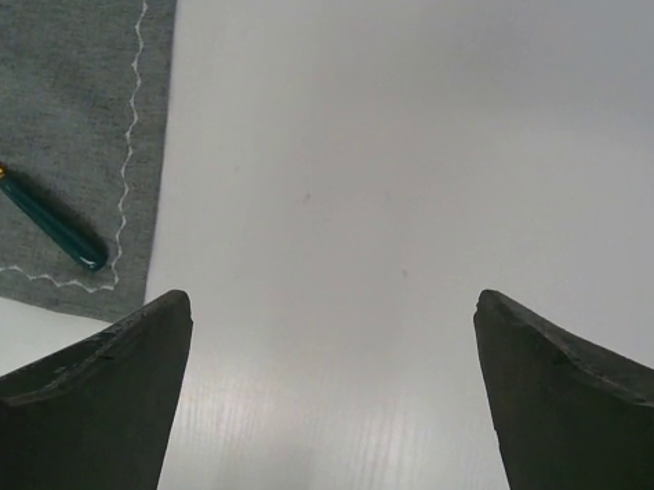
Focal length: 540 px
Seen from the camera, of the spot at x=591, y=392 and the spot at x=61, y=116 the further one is the spot at x=61, y=116.
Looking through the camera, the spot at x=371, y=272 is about 32 cm away.
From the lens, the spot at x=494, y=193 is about 30 cm away.
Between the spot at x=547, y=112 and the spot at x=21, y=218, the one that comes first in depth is the spot at x=547, y=112.
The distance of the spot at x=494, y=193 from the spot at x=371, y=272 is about 8 cm.
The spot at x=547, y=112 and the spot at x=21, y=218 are 33 cm apart.
